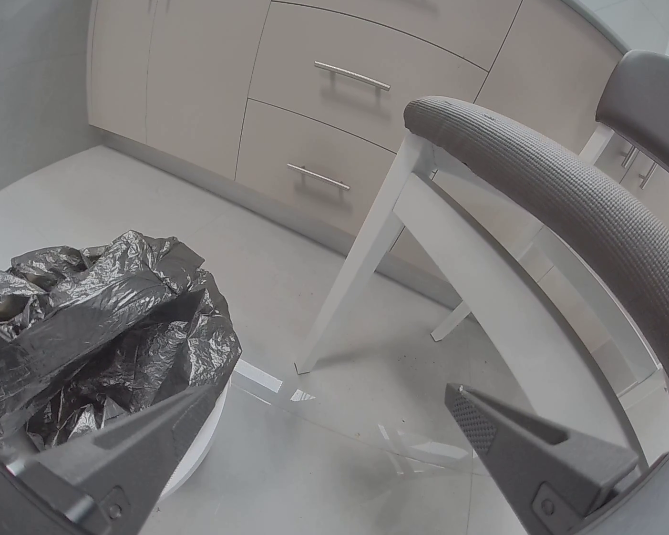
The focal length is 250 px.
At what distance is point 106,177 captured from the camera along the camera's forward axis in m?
0.613

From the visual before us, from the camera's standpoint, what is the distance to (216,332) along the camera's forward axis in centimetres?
17.4

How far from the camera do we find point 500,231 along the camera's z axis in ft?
1.658

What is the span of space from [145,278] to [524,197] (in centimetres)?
23.9

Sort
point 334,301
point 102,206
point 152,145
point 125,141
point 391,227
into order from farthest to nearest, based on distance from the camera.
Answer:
point 125,141 > point 152,145 > point 102,206 > point 334,301 > point 391,227

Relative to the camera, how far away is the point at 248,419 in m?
0.344

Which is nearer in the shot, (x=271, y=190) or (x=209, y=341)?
(x=209, y=341)

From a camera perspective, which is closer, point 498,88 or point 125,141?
point 498,88

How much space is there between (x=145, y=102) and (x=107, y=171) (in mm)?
301

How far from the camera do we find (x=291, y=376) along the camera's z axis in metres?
0.424

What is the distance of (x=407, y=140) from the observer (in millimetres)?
187

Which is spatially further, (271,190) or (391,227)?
(271,190)

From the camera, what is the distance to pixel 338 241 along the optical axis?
28.38 inches

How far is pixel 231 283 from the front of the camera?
20.67 inches

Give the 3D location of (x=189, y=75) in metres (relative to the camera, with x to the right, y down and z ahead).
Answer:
(-0.365, -0.491, 0.466)

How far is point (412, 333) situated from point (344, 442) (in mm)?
326

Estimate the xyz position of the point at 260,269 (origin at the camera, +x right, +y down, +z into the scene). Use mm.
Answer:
(-180, 5, 587)

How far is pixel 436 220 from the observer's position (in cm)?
17.1

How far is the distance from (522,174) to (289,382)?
0.439 m

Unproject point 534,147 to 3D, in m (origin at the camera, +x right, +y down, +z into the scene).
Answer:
(0.098, -0.058, 0.093)

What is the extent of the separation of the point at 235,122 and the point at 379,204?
0.506 meters

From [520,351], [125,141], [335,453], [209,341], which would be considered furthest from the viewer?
[125,141]

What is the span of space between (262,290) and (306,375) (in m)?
0.216
